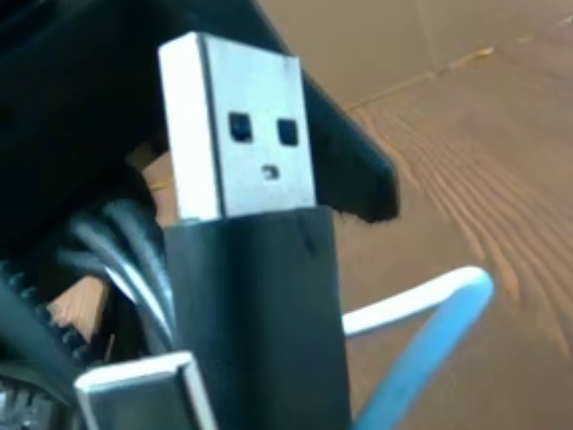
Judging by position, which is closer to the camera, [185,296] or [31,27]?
[185,296]

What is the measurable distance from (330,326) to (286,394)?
0.01m

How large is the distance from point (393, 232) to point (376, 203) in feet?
1.68

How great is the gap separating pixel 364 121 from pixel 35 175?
0.78 m

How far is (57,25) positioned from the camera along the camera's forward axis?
0.478 feet

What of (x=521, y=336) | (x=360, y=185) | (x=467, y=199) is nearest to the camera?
(x=360, y=185)

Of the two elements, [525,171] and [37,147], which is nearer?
[37,147]

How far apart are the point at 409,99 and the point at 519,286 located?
45.7 cm

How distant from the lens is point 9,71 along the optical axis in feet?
0.46

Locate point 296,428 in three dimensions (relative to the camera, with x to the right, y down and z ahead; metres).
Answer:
(0.001, 0.028, 0.083)

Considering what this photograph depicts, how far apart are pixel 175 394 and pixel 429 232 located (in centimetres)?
57.6

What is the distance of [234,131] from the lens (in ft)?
0.29

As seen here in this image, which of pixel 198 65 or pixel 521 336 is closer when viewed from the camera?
pixel 198 65

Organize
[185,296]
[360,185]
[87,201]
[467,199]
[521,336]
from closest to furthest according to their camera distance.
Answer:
[185,296] → [360,185] → [87,201] → [521,336] → [467,199]

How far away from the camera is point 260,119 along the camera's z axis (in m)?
0.09

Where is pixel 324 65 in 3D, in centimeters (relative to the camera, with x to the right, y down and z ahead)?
(5.0, -20.7, 93.8)

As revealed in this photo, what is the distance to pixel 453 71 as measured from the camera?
3.119 feet

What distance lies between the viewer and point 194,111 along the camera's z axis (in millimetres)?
85

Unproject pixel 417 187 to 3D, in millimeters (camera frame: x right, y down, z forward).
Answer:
(135, -27, 704)

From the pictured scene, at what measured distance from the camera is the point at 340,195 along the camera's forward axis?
0.14 meters

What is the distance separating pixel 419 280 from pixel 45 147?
0.45 meters

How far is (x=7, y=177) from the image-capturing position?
151mm

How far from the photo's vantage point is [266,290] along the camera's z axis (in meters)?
0.08
